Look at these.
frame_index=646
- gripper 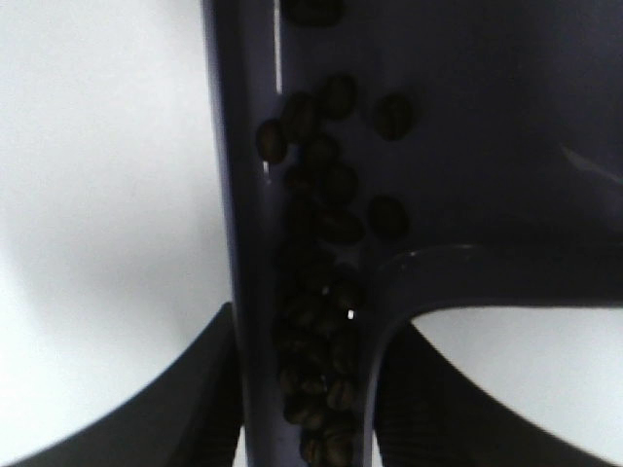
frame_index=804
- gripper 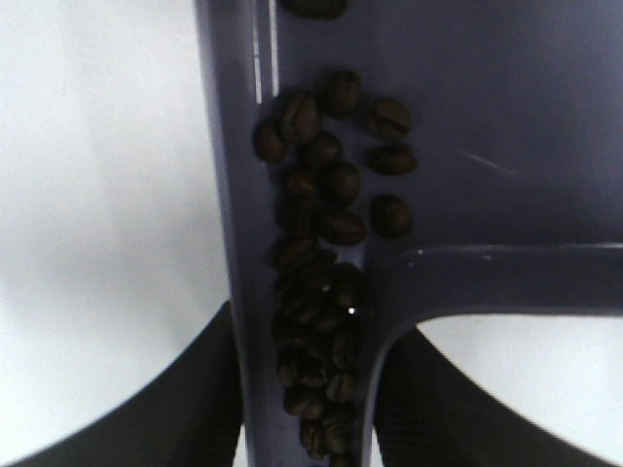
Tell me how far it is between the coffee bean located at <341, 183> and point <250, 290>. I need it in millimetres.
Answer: 35 mm
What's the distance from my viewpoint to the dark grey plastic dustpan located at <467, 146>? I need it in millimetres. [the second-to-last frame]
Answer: 109 mm
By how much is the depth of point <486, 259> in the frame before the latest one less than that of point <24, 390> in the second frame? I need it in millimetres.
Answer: 34 mm
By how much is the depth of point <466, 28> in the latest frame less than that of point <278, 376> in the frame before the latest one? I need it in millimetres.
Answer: 21 mm
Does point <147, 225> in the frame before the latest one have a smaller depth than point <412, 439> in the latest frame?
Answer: no
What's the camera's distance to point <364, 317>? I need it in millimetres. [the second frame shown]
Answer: 118 mm
